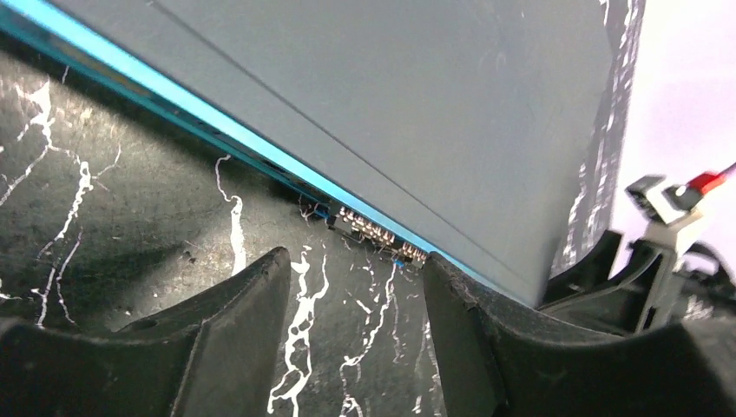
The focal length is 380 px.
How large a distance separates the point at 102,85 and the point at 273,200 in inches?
3.22

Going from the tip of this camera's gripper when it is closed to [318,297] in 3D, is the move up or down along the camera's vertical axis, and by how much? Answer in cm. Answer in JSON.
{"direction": "down", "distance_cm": 3.1}

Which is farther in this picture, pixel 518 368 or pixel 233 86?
pixel 233 86

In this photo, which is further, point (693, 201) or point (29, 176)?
point (693, 201)

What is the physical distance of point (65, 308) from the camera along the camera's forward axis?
0.130 meters

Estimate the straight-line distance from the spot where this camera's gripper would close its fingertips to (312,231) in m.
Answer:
0.060

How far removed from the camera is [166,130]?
0.144m

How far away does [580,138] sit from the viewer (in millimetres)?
367

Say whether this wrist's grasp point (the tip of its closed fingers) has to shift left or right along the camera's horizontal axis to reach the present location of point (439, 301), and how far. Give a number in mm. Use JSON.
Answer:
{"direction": "right", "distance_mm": 28}

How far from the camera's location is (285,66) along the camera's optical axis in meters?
0.129

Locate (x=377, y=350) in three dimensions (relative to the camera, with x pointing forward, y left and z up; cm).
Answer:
(26.1, -1.2, -9.6)

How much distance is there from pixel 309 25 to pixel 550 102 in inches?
9.36

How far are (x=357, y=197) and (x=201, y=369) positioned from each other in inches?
4.15

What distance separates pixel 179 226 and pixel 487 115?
0.184 metres

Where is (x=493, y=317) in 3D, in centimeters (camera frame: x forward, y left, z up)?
(8.1, -2.9, -2.3)

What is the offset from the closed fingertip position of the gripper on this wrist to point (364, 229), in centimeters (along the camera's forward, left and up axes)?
(3.5, -0.4, 0.9)

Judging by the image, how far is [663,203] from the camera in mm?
319

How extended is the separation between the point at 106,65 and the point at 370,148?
3.88 inches

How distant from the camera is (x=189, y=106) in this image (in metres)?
0.109

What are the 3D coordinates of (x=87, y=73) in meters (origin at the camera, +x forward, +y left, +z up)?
(0.123, 0.091, 0.046)

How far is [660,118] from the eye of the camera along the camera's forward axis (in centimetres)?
66.4

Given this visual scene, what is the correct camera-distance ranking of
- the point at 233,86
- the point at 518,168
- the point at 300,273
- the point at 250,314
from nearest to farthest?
the point at 250,314, the point at 233,86, the point at 300,273, the point at 518,168

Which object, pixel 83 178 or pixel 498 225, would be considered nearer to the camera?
pixel 83 178

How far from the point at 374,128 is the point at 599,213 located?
63.0 centimetres

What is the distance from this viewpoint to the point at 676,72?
0.643 m

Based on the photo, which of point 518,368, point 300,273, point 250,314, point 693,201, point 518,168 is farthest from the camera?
point 693,201

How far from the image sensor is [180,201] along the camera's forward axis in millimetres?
152
